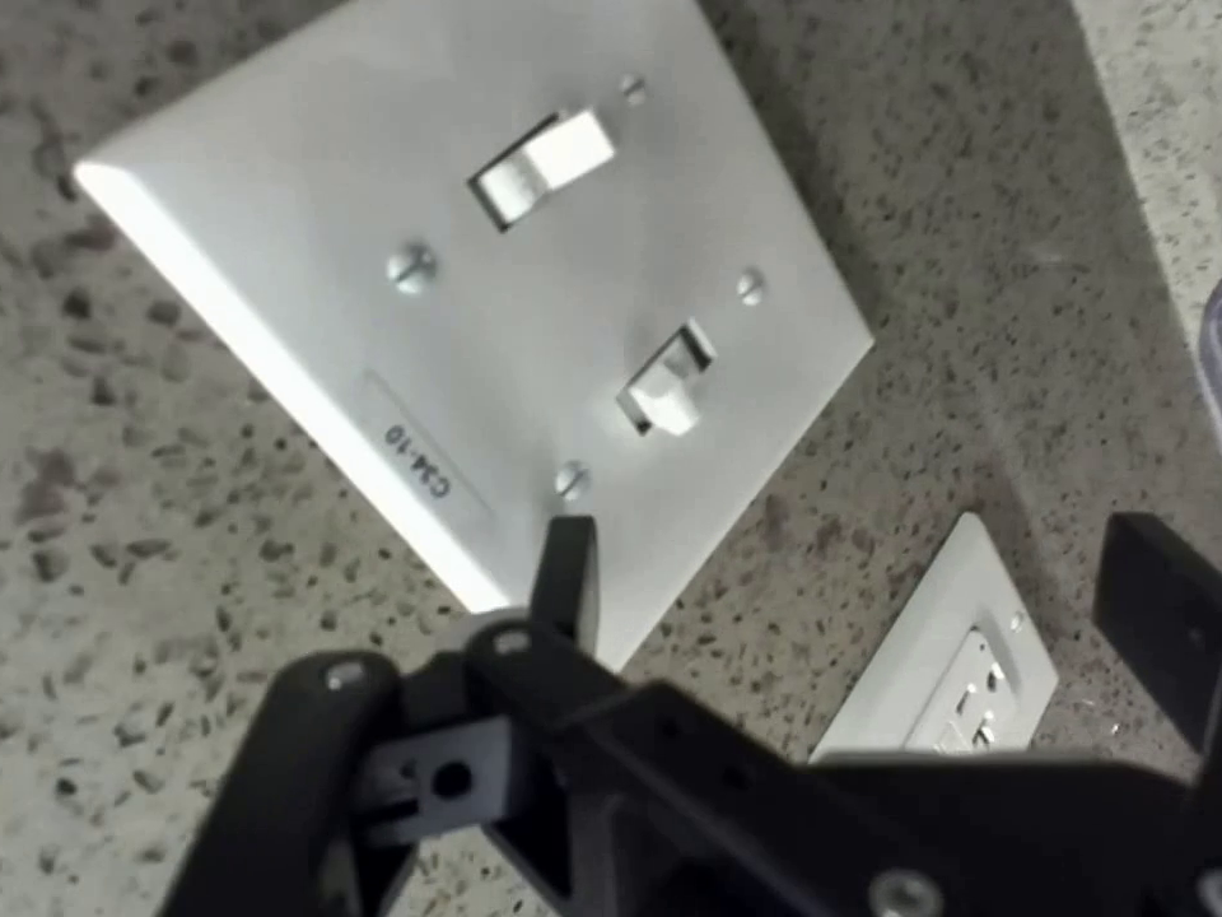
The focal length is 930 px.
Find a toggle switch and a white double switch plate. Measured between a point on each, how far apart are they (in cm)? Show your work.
Toggle switch: at (564, 148), depth ≈ 15.6 cm
White double switch plate: at (462, 205), depth ≈ 15.2 cm
Difference in the image plane ≈ 1.9 cm
Depth difference = 15.6 - 15.2 = 0.4 cm
Straight-line distance = sqrt(difference in the image plane^2 + depth difference^2) = sqrt(1.9^2 + 0.4^2) = 1.9 cm
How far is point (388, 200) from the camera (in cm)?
14.3
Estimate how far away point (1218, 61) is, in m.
0.279
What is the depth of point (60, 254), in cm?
11.9
